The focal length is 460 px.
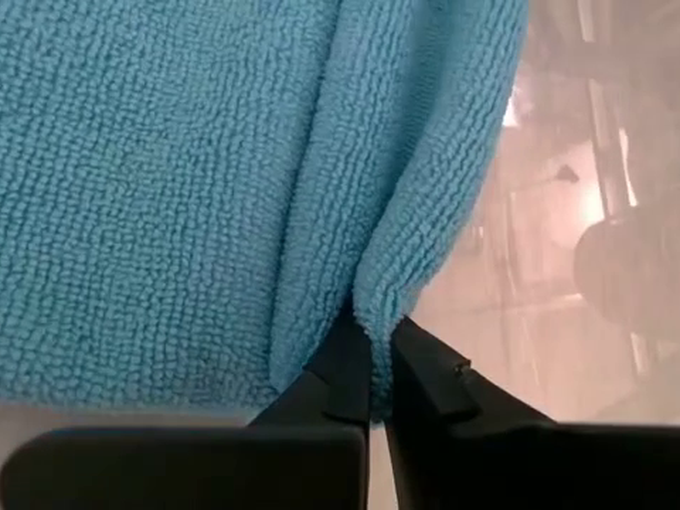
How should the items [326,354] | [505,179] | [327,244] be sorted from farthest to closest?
[505,179]
[327,244]
[326,354]

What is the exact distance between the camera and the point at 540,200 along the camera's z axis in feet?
0.56

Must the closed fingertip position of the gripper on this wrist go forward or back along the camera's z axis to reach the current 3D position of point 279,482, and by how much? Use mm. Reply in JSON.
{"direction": "back", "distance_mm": 74}

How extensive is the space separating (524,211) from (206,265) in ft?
0.38

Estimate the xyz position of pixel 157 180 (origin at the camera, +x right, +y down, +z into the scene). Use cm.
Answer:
(-4.5, -1.8, 11.3)

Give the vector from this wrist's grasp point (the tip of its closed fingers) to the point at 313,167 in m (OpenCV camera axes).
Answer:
(-0.014, -0.042, 0.007)

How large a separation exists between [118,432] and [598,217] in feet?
0.64

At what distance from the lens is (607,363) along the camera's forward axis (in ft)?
0.58

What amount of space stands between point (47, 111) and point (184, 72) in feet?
0.11

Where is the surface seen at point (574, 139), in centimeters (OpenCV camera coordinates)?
(9.3, -4.6, 18.4)

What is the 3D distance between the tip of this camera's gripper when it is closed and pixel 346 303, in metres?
0.01

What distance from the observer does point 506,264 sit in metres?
0.16

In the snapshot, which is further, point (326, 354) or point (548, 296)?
point (548, 296)

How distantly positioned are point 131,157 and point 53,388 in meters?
0.06

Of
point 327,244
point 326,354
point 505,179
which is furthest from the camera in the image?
point 505,179

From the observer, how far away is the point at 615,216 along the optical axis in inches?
7.42

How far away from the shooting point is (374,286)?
0.10 metres

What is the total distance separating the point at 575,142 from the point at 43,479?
7.87 inches

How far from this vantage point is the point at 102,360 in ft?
0.33

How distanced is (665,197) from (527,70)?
8.8cm

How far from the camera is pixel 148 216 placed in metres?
0.11

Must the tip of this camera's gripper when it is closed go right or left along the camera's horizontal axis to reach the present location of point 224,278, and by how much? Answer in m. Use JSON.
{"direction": "left", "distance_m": 0.036}

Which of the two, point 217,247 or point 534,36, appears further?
point 534,36

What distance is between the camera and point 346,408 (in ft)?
0.20

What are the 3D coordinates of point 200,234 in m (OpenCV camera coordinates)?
(-0.035, -0.005, 0.114)

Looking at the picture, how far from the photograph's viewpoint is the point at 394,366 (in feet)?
0.27
